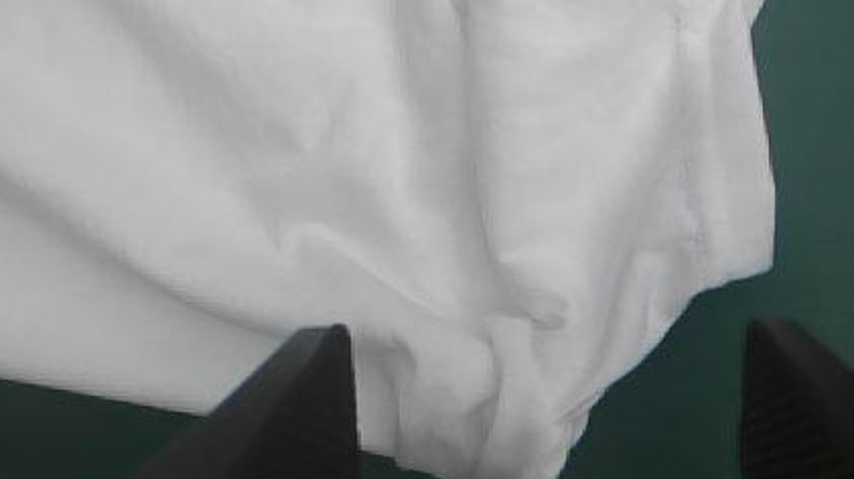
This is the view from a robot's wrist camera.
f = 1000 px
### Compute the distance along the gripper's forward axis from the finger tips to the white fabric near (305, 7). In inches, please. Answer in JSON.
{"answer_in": 6.7}

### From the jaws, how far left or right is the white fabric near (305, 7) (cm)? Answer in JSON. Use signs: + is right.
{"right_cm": -6.3}

